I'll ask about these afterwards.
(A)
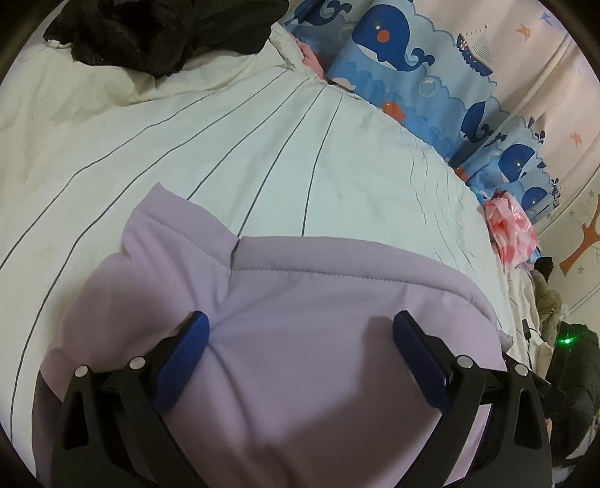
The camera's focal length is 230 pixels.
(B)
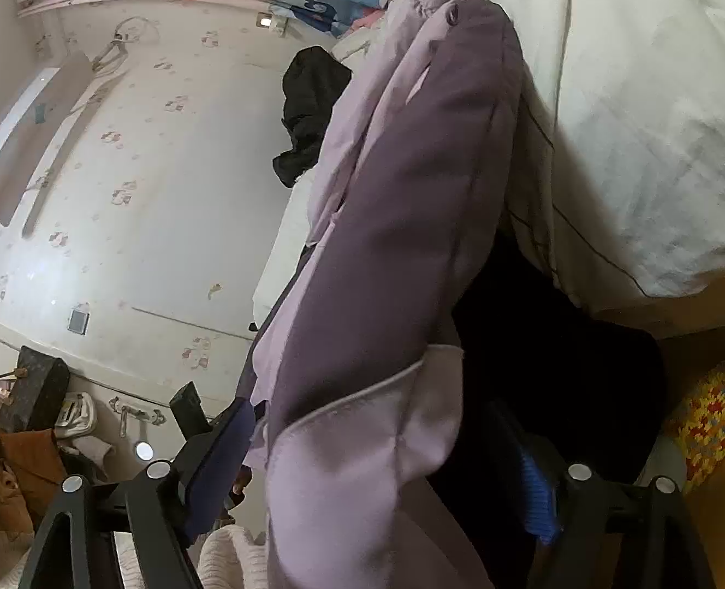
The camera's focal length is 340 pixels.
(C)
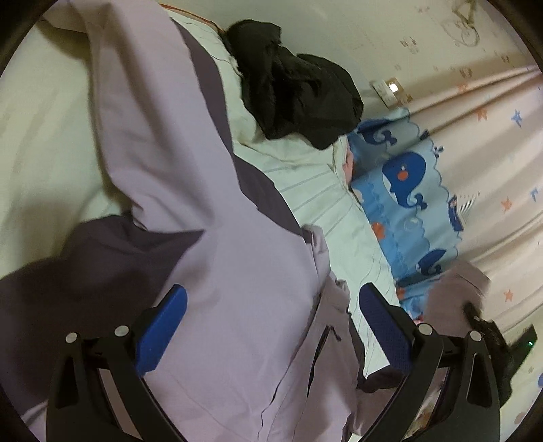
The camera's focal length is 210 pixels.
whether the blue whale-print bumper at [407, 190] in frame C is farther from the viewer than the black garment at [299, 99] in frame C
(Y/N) Y
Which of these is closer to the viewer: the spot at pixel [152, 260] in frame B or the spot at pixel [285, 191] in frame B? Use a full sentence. Of the spot at pixel [285, 191] in frame B and the spot at pixel [152, 260] in frame B, the one nearer the lens is the spot at pixel [152, 260] in frame B.
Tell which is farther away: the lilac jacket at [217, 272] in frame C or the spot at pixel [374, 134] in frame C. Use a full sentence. In terms of distance to the camera, between the lilac jacket at [217, 272] in frame C and the spot at pixel [374, 134] in frame C the larger belongs to the spot at pixel [374, 134] in frame C.
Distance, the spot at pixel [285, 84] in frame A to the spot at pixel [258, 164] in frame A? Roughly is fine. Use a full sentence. In the real scene, the spot at pixel [285, 84] in frame A and the spot at pixel [258, 164] in frame A are separated by 32 centimeters, point to point.
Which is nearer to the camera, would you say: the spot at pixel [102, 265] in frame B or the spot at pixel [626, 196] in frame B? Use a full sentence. Comparing how far the spot at pixel [102, 265] in frame B and the spot at pixel [626, 196] in frame B are from the camera, the nearer is the spot at pixel [626, 196] in frame B.
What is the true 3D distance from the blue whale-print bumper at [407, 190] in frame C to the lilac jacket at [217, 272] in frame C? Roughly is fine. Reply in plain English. Straight-line distance, the blue whale-print bumper at [407, 190] in frame C to the lilac jacket at [217, 272] in frame C: 94 centimeters.
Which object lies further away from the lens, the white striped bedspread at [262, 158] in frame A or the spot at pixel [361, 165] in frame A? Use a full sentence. Between the white striped bedspread at [262, 158] in frame A and the spot at pixel [361, 165] in frame A, the object deeper in the scene is the spot at pixel [361, 165] in frame A.
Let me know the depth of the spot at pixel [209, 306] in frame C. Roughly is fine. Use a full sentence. Relative to the camera, the spot at pixel [209, 306] in frame C sits at a depth of 19 centimeters.
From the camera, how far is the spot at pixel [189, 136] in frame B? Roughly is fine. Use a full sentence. From where the picture was taken, the spot at pixel [189, 136] in frame B is about 127 centimeters away.
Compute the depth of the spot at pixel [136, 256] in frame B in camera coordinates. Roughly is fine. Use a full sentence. Along the camera's viewing axis, the spot at pixel [136, 256] in frame B is 110 centimeters out.
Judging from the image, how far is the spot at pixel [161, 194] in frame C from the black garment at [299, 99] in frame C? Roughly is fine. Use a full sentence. The distance of the spot at pixel [161, 194] in frame C from the black garment at [299, 99] in frame C is about 34 centimeters.
